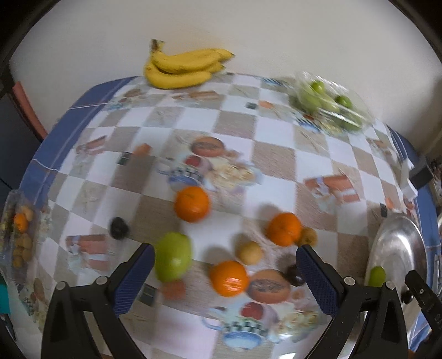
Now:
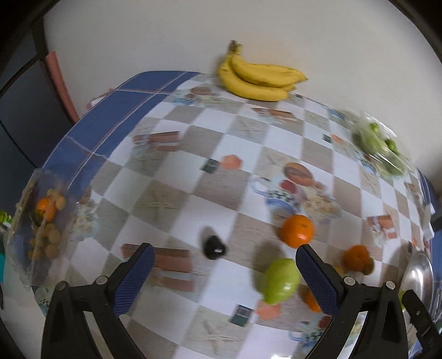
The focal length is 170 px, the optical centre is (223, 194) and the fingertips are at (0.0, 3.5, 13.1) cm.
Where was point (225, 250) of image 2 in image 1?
[127, 230]
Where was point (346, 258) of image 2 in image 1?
[270, 231]
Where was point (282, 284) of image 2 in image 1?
[170, 260]
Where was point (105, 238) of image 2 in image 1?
[56, 235]
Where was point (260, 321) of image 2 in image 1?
[166, 302]
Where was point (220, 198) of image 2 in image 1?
[129, 185]
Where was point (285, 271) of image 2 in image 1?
[171, 245]
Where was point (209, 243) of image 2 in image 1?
[113, 225]
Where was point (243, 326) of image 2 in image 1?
[151, 306]
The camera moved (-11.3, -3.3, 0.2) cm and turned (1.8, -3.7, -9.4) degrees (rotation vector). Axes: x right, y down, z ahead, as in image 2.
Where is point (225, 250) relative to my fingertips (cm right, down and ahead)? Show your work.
Match in image 1: (127, 230)
Lens distortion: too large to triangulate
Depth by eye ≈ 17.7 cm
Right of the camera ≈ 0.1 cm
Down from the camera ≈ 6.1 cm
From the fingertips = (right, down, depth) − fingertips = (0.1, 6.1, 17.7) − (0.0, 3.5, 13.1) = (0.1, 2.6, 4.6) cm
Would the fingertips close on that exact spot? no
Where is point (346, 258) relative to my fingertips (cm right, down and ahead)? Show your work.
Match in image 1: (270, 231)
Lens distortion: too large to triangulate
Depth by eye ≈ 17.2 cm
Right of the camera ≈ 16.5 cm
Down from the camera ≈ 8.7 cm
From the fingertips = (right, down, depth) − fingertips = (16.5, 8.7, 17.2) − (0.0, 3.5, 13.1) = (16.5, 5.2, 4.1) cm
Would the fingertips close on that exact spot? no
